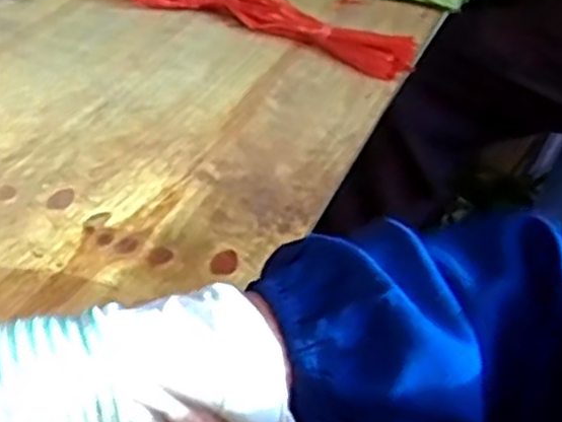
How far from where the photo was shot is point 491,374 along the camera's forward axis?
274mm

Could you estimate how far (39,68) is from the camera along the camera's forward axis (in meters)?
0.703

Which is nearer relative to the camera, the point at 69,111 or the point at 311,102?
the point at 69,111

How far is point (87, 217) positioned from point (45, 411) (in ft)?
0.969

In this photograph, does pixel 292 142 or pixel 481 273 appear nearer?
pixel 481 273

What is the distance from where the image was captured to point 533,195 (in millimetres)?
1578

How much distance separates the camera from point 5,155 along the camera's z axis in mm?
584

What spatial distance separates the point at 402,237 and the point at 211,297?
84 millimetres

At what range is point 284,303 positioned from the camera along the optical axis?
292mm

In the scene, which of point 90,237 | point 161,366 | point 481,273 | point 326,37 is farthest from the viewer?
point 326,37

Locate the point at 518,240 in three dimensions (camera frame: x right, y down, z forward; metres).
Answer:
(0.088, 0.011, 0.309)

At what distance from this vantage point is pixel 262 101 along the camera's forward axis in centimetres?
70.6

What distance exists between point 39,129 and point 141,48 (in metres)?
0.194

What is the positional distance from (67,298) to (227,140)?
8.87 inches

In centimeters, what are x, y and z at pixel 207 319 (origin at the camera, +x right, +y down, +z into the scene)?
(-2.8, 4.0, 28.3)

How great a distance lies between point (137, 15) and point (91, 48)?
103mm

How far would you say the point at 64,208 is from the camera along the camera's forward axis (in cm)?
54.2

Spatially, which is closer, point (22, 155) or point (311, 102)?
point (22, 155)

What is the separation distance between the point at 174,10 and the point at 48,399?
2.170 feet

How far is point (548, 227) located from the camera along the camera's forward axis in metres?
0.310

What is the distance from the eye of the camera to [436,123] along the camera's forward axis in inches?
47.63

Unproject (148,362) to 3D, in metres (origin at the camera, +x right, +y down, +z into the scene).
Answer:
(-0.048, 0.054, 0.271)

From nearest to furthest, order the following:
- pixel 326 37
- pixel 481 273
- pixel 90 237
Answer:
pixel 481 273
pixel 90 237
pixel 326 37
